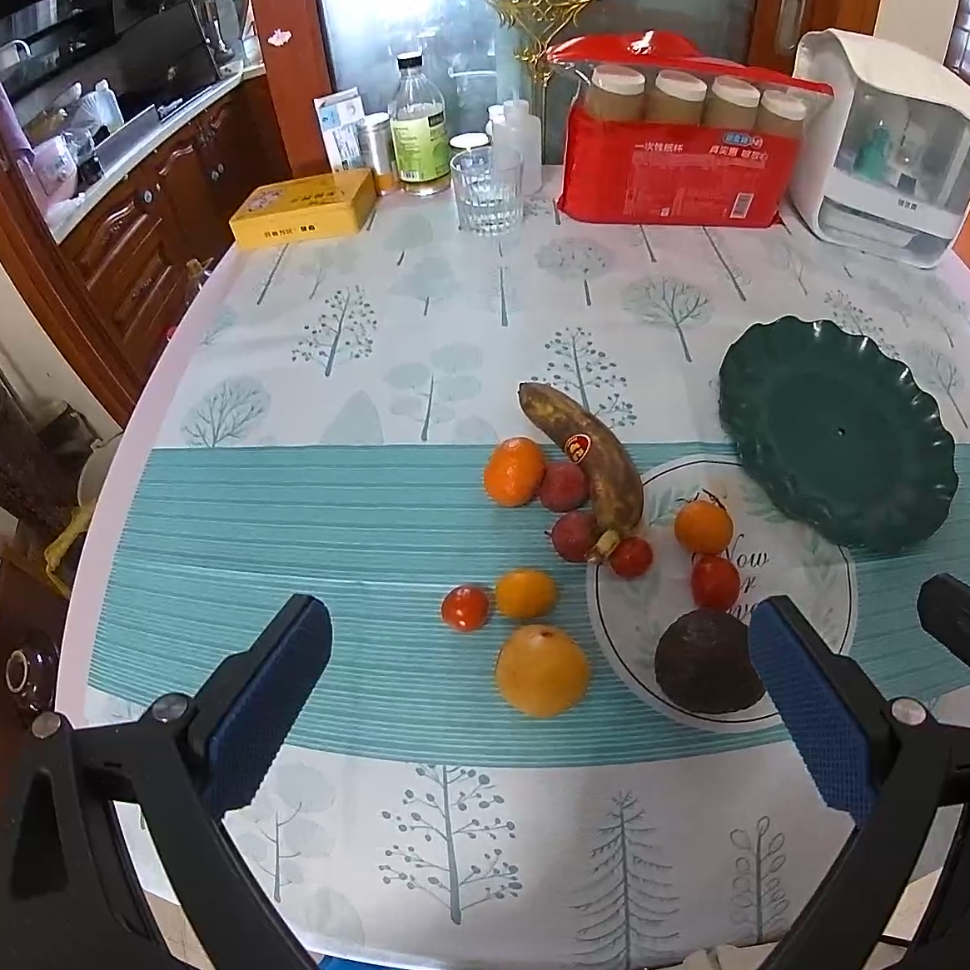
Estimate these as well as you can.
the yellow box vs the orange at (516, 469) nearer = orange
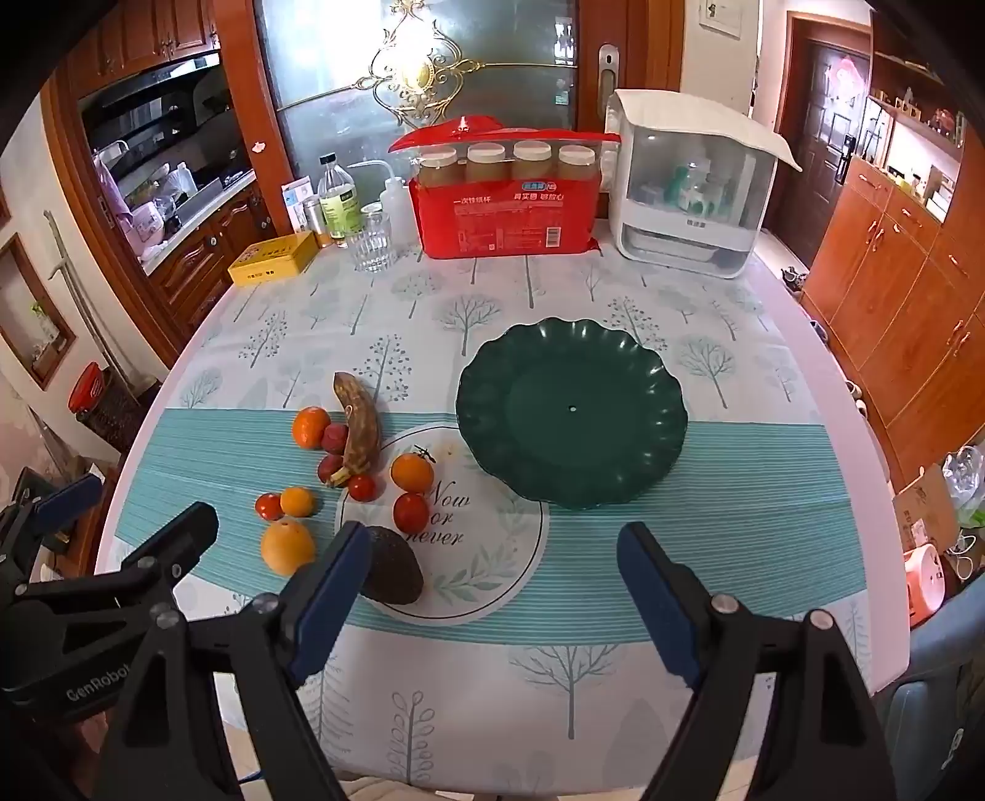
the brown banana vs the yellow box nearer = brown banana
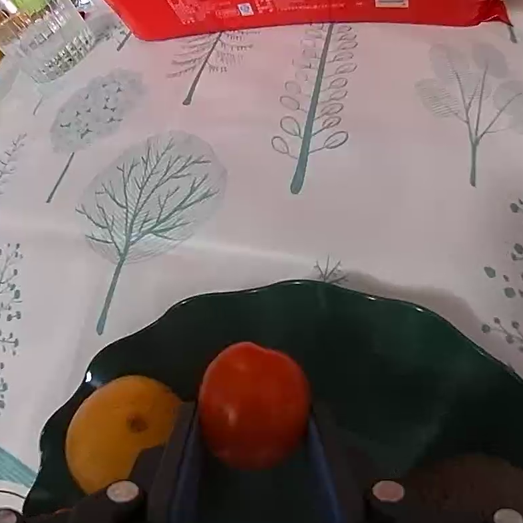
the cherry tomato at (252, 391) vs the yellow fruit at (129, 415) nearer = cherry tomato
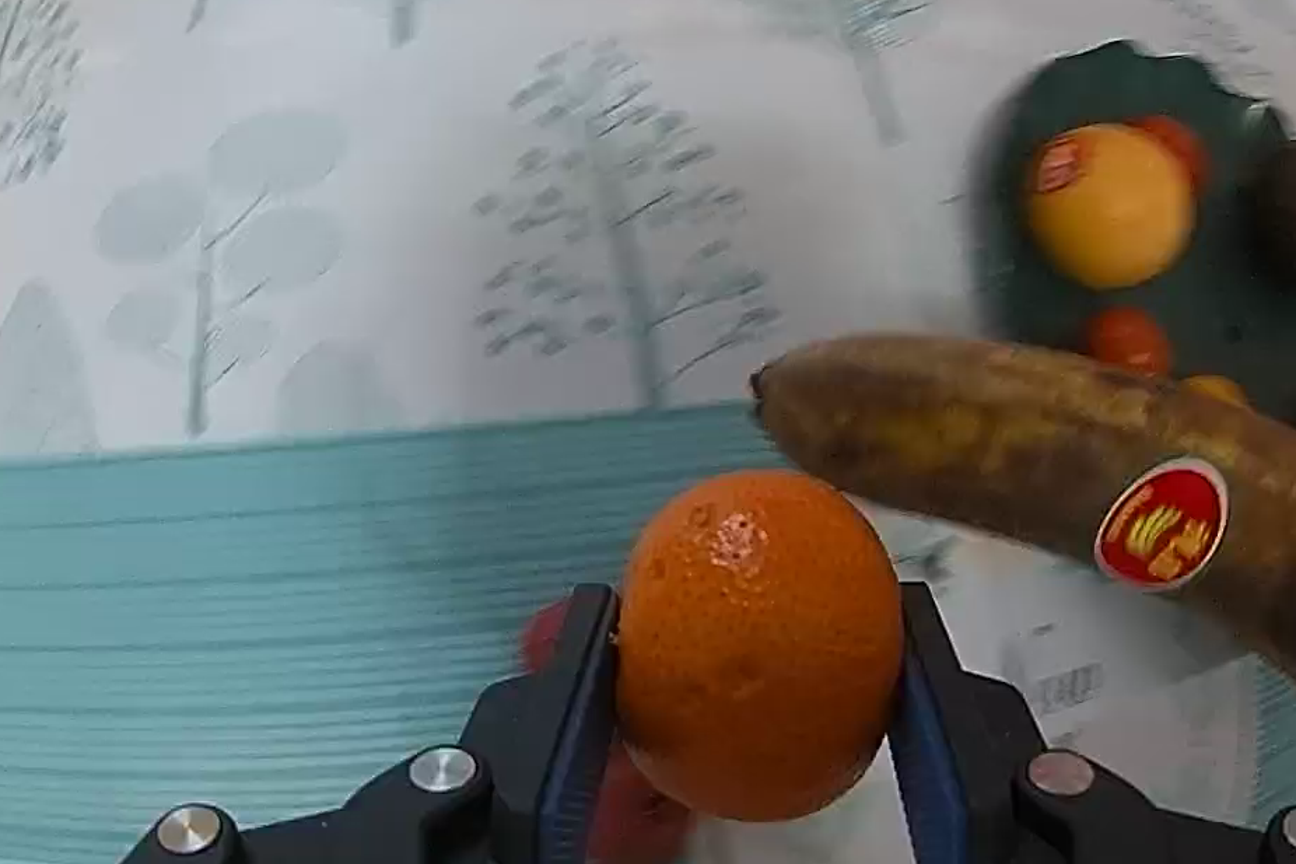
the banana vs the orange at (760, 629) nearer = orange
